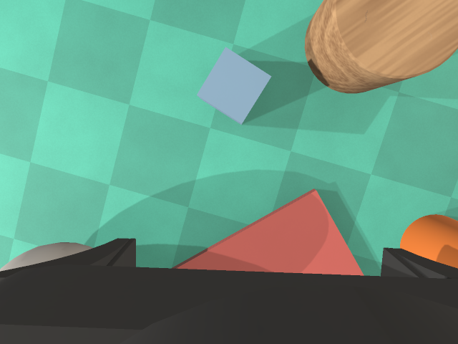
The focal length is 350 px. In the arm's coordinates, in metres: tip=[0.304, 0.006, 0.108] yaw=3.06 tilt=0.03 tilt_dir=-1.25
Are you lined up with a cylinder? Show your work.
Cylinder: pixel (379, 41)
Spot straight below the gripper: (249, 207)
Error right in the picture ≈ 0.047 m
Error up in the picture ≈ 0.083 m
Picture right, in the arm's axes = (cos(yaw), sin(yaw)) = (cos(3.06), sin(3.06)) = (-0.997, 0.082)
Picture up, in the arm's axes = (-sin(yaw), cos(yaw)) = (-0.082, -0.997)
Move = error right * picture right + error up * picture up = 0.047 * (-0.997, 0.082) + 0.083 * (-0.082, -0.997) = (-0.054, -0.079) m
New position = tip + move = (0.304, 0.006) + (-0.054, -0.079) = (0.250, -0.073) m
Length of the move = sqrt((-0.054)^2 + (-0.079)^2) = 0.096 m
Lined up (within 0.02 m)? 0.096 >= 0.02, so no
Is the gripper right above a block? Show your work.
Block: pixel (233, 85)
Spot straight below the gripper: (249, 207)
Error right in the picture ≈ -0.012 m
Error up in the picture ≈ 0.067 m
Picture right, in the arm's axes = (cos(yaw), sin(yaw)) = (cos(3.06), sin(3.06)) = (-0.997, 0.082)
Picture up, in the arm's axes = (-sin(yaw), cos(yaw)) = (-0.082, -0.997)
Move = error right * picture right + error up * picture up = -0.012 * (-0.997, 0.082) + 0.067 * (-0.082, -0.997) = (0.006, -0.068) m
New position = tip + move = (0.304, 0.006) + (0.006, -0.068) = (0.310, -0.062) m
Length of the move = sqrt(0.006^2 + (-0.068)^2) = 0.068 m
Lined up (within 0.02 m)? 0.068 >= 0.02, so no
